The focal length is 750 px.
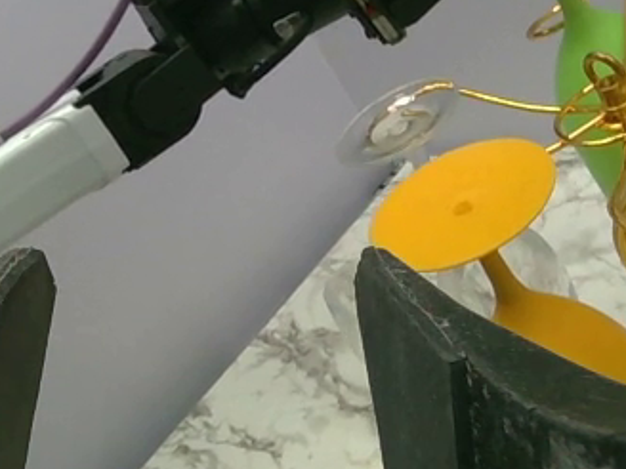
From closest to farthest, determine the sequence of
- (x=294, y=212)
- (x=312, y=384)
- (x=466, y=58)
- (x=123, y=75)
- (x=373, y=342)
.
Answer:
(x=373, y=342)
(x=123, y=75)
(x=312, y=384)
(x=466, y=58)
(x=294, y=212)

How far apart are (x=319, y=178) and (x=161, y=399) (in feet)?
1.249

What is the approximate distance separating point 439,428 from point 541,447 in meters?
0.030

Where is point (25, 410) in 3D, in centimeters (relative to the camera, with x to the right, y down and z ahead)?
(-5.0, 3.1, 12.9)

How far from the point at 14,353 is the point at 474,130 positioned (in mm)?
952

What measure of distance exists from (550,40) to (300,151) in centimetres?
37.4

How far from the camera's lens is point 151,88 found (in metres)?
0.446

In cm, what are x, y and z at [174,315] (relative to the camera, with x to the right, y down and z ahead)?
(-17.7, 10.3, 95.3)

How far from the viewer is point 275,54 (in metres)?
0.474

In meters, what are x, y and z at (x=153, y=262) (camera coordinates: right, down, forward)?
(-0.201, 0.035, 0.931)

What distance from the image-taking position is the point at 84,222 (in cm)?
87.1

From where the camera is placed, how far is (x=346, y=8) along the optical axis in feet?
1.394

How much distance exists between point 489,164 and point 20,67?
0.667 metres

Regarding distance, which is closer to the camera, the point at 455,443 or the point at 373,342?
the point at 455,443

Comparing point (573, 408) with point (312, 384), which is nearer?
point (573, 408)

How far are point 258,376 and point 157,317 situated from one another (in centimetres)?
14.9

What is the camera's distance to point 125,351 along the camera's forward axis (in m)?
0.913

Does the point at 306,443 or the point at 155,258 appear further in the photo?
the point at 155,258

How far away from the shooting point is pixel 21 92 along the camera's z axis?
81.2 centimetres

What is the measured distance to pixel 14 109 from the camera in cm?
80.9

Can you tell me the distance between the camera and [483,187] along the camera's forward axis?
29.5 centimetres

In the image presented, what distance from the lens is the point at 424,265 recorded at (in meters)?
0.276

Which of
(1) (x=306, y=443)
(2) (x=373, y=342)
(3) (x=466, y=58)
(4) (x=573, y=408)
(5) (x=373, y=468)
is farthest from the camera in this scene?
(3) (x=466, y=58)
